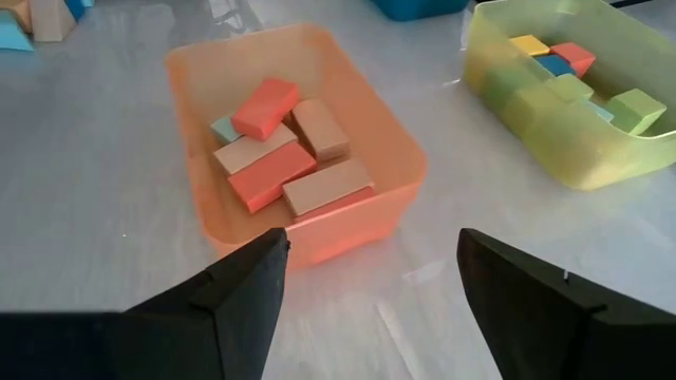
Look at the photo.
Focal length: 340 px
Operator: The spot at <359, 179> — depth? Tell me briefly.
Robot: Approximately 247 millimeters.
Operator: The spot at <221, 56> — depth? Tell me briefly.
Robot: Approximately 269 millimeters.
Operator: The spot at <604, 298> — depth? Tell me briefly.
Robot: Approximately 64 millimeters.
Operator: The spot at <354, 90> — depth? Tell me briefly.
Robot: Approximately 256 millimeters.
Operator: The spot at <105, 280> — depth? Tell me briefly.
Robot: Approximately 218 millimeters.
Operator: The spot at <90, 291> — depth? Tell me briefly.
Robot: Approximately 213 millimeters.
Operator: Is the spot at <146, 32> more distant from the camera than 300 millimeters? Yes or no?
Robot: Yes.
